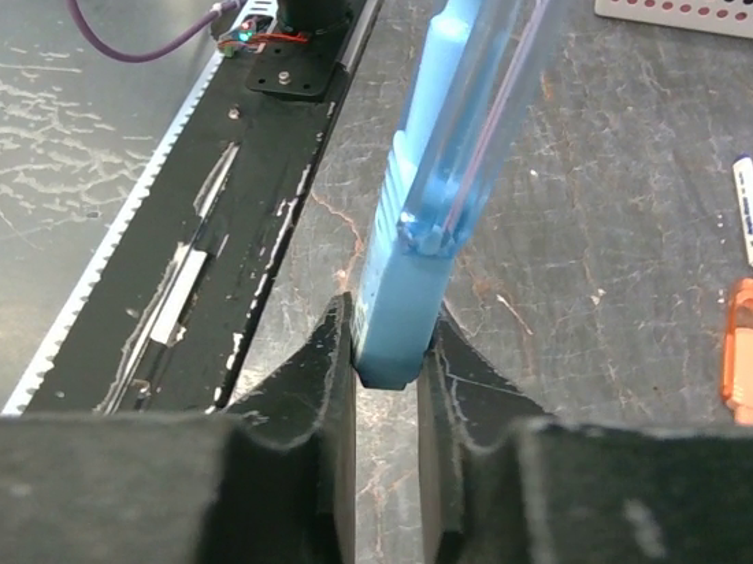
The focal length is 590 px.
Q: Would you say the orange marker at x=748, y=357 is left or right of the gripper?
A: right
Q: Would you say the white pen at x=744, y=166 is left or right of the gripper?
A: right
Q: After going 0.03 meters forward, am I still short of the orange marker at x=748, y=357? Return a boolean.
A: true
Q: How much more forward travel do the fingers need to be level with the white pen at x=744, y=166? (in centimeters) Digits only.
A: 22.8
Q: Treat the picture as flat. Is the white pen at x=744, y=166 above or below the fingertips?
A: above
